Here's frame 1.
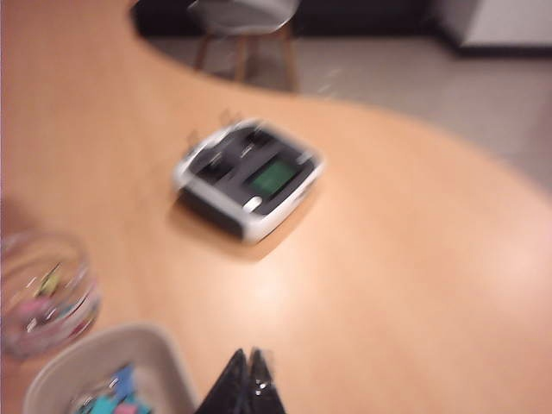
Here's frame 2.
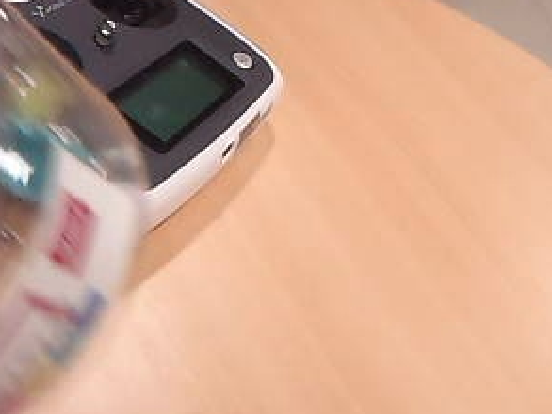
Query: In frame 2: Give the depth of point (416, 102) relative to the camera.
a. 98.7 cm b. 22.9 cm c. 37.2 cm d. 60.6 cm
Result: d. 60.6 cm
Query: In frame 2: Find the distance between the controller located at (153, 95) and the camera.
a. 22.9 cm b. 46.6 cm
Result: b. 46.6 cm
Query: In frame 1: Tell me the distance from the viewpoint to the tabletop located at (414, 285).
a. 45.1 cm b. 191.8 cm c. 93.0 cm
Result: a. 45.1 cm
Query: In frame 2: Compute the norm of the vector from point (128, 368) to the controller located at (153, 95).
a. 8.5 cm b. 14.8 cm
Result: b. 14.8 cm
